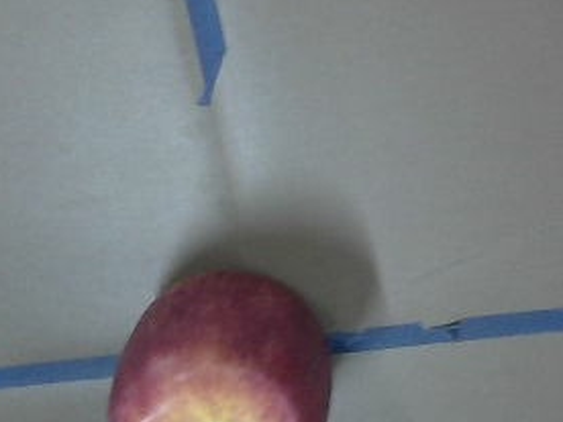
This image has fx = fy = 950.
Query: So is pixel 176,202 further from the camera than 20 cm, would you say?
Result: yep
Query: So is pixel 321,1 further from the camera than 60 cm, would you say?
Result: nope
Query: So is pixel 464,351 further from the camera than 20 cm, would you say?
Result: yep
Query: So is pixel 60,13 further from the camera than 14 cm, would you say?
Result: yep
